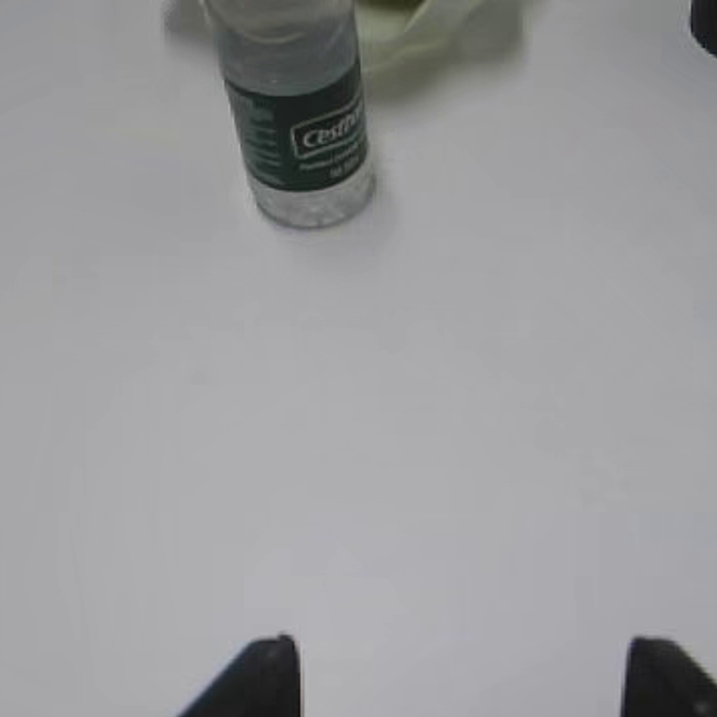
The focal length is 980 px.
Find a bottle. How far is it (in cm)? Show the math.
Position in the image: (287, 51)
Endpoints: (234, 117), (363, 100)
Apparent size = √((363 − 234)² + (117 − 100)²) = 130 px
Real size ≈ 5.5 cm
Distance = focal length × real size / apparent size = 980 × 5.5 / 130 = 41.5 cm
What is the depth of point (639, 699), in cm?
10.7
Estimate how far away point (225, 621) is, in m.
0.360
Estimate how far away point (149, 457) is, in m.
0.398
